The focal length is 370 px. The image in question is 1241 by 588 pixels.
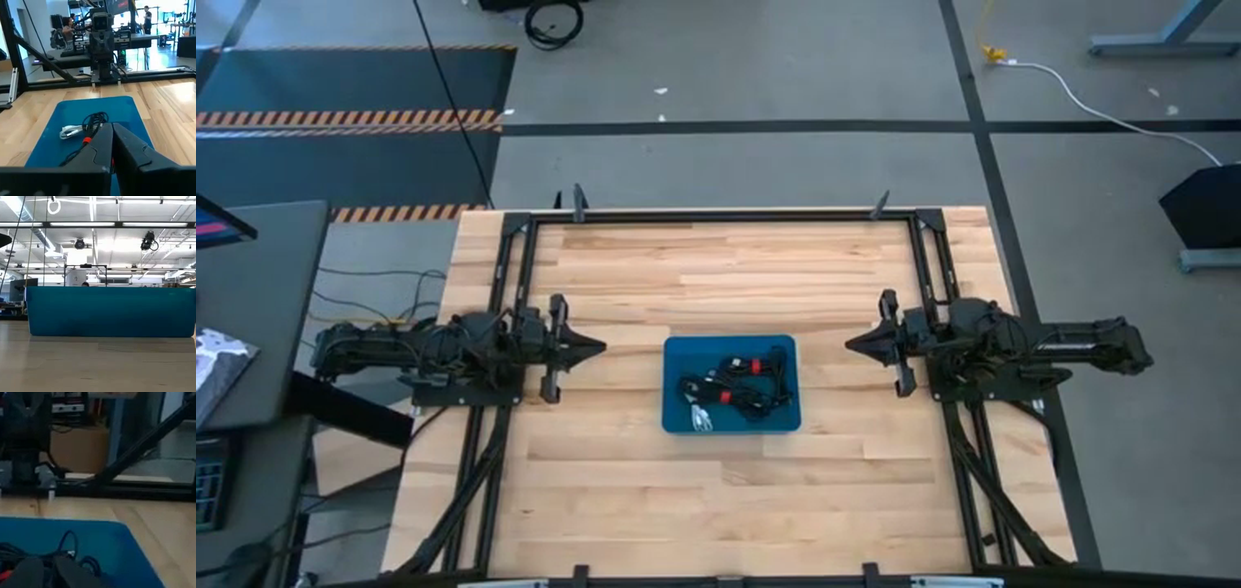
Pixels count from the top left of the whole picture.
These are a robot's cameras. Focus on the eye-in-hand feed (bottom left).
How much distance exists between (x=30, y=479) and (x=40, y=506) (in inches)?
3.07

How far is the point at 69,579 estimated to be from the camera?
87mm

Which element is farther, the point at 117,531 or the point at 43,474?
the point at 43,474

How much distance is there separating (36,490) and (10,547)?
0.303m

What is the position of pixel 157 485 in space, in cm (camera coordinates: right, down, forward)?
(11.9, -0.7, 82.9)

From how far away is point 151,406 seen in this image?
2.834 metres

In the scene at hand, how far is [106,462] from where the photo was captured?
2.313 metres

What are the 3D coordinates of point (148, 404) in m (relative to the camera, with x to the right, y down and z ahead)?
(0.333, -0.602, 2.798)

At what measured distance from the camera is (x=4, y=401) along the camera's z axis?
21.63 inches

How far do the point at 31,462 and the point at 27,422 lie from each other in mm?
190

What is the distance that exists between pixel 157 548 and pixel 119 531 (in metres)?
0.129

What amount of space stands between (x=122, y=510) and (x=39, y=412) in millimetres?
258

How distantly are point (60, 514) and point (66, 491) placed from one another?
0.335 ft

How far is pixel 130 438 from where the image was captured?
2650 millimetres

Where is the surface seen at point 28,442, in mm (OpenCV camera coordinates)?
(-137, -93, 721)

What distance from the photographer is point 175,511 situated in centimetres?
74.2

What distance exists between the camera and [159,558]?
0.547 m

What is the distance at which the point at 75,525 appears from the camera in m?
0.464

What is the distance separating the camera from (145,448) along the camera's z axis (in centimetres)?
76.5
